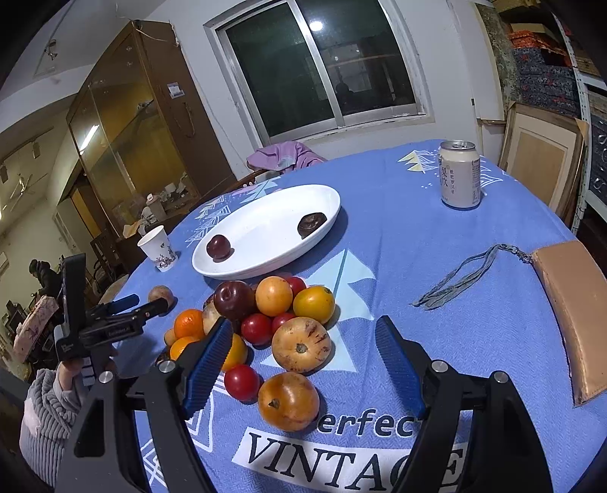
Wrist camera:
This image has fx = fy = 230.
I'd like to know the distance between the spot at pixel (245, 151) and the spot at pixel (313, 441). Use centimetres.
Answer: 162.8 cm
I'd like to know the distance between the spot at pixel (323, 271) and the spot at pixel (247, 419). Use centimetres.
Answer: 18.1 cm
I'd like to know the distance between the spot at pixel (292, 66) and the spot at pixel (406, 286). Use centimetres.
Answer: 158.0 cm
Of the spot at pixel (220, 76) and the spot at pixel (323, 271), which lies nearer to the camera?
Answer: the spot at pixel (323, 271)
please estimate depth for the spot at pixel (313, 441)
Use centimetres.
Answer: 12.7 cm
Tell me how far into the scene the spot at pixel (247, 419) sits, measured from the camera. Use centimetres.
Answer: 15.5 cm
